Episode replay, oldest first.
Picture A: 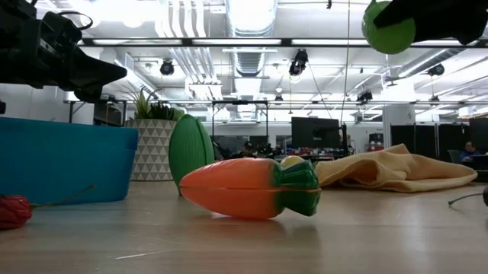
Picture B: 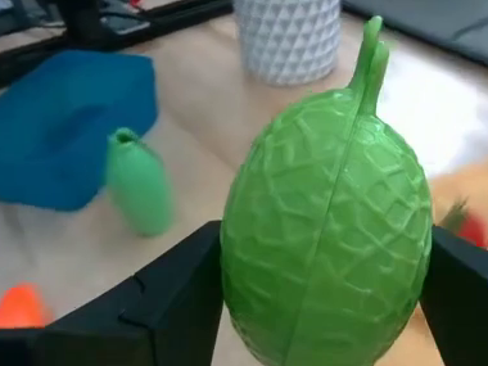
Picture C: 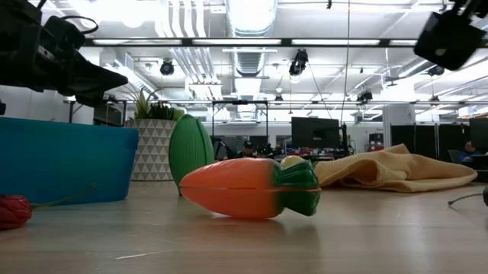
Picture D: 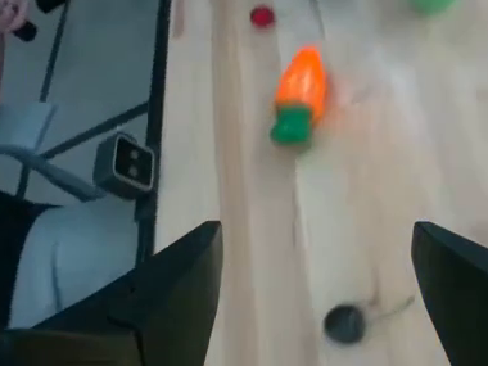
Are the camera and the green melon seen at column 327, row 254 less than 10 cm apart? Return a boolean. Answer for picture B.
True
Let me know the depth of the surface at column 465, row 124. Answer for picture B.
It's about 42.5 cm away.
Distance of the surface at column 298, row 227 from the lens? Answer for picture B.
8.0 cm, roughly.
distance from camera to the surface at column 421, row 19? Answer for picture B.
Estimated at 243.3 cm.
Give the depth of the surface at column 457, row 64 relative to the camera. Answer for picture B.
Estimated at 51.4 cm.
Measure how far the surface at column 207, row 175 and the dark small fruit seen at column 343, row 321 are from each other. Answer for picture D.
Just about 18.2 cm.
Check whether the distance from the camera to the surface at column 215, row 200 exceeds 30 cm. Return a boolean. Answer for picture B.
True
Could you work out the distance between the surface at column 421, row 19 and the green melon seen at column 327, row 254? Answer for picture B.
Looks like 278.6 cm.
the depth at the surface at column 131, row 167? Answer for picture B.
That's 32.2 cm.
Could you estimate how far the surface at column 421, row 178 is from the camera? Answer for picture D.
26.6 cm from the camera.
